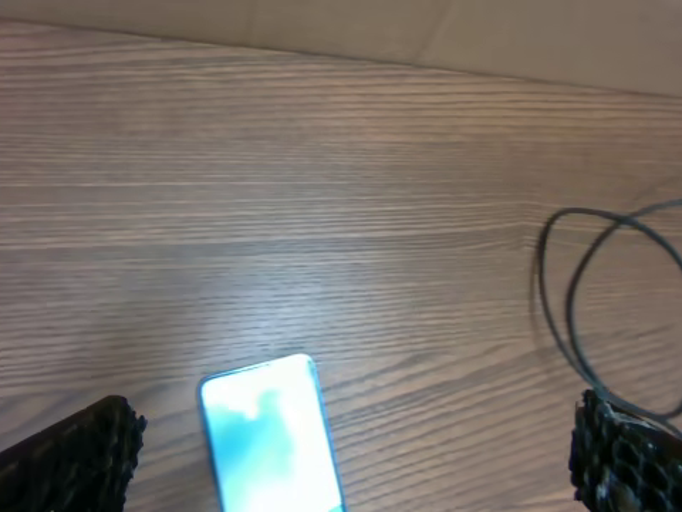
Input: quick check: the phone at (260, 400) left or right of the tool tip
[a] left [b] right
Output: [a]
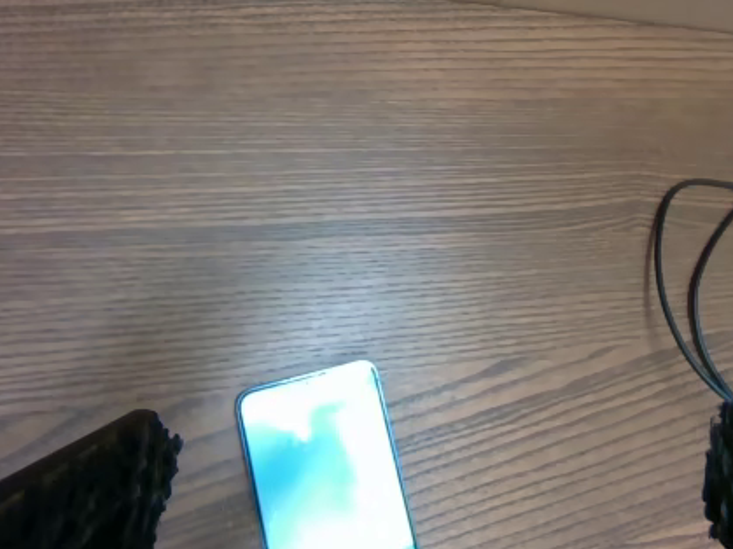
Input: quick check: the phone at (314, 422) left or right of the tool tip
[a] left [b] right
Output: [a]
